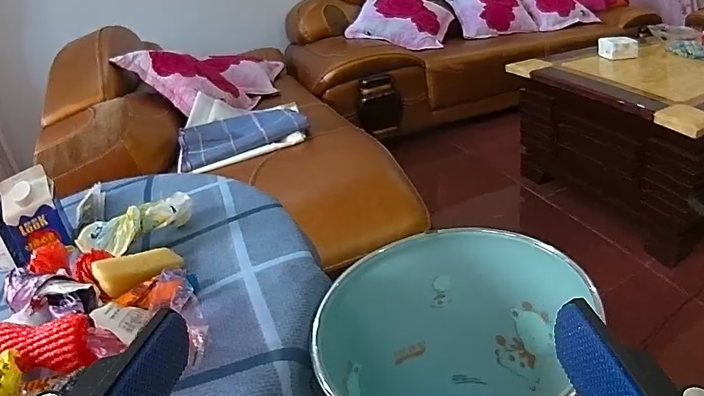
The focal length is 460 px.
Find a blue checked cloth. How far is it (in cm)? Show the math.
Position in the image: (208, 144)
Opposite edges: (179, 153), (296, 111)
Apparent size = √((296 - 179)² + (153 - 111)²) = 124 px
True size ≈ 36.4 cm
Distance from the camera = focal length · true size / apparent size = 460 · 36.4 / 124 = 135.0 cm
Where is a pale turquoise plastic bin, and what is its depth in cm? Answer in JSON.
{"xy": [432, 339], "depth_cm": 45.6}
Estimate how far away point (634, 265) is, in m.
1.15
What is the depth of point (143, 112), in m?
1.30
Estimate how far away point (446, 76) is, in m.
2.04
